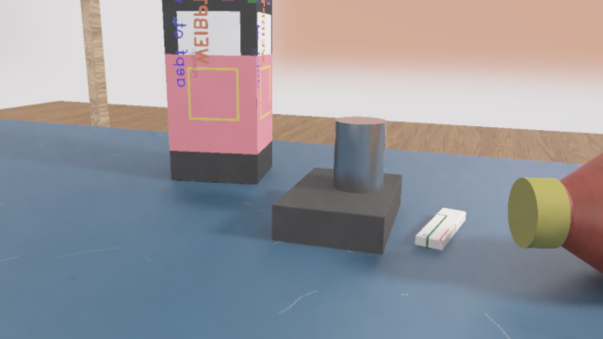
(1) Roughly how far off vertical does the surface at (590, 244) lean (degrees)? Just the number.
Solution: 23
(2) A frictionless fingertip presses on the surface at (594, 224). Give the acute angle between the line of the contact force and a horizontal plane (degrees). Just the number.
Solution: 3
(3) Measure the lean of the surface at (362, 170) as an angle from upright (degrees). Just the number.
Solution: 0
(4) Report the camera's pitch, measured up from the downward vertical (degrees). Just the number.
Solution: 76
